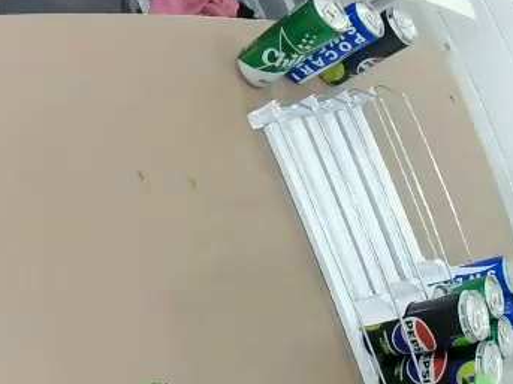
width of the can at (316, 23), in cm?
4.6 cm
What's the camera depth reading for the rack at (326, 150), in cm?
66.0 cm
